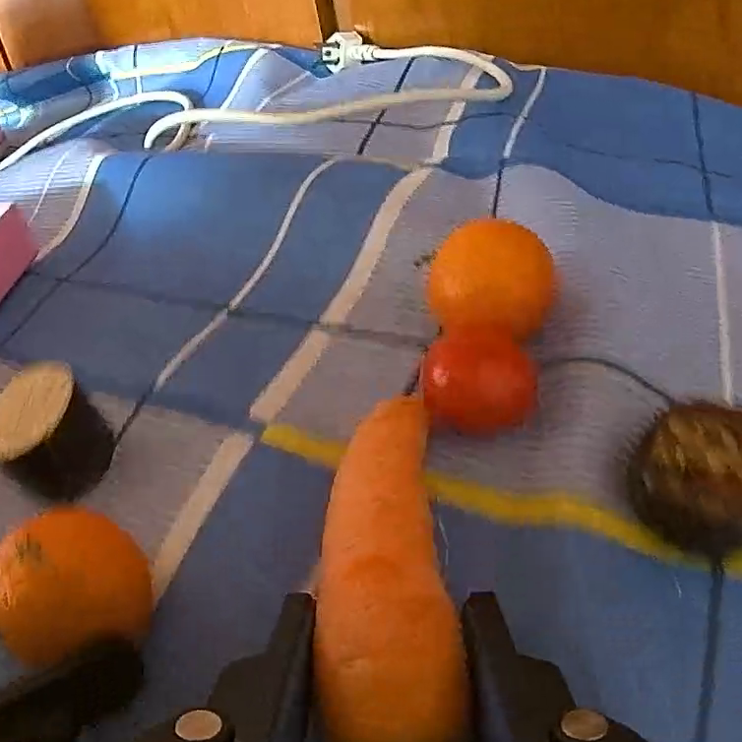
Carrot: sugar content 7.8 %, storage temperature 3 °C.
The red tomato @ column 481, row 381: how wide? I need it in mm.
I'd put it at 30 mm.

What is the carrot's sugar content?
The carrot's sugar content is 7.8 %.

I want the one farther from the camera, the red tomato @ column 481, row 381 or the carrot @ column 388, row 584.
The red tomato sits farther back.

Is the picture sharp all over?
No, it's a bit blurry in places.

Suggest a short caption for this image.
Gripper and produce on a checked cloth

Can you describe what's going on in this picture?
A gripper with black jaws is around a carrot over a blue and grey checked cloth, with a tomato, two orange fruits, a dark round object and a white power cable also in view.

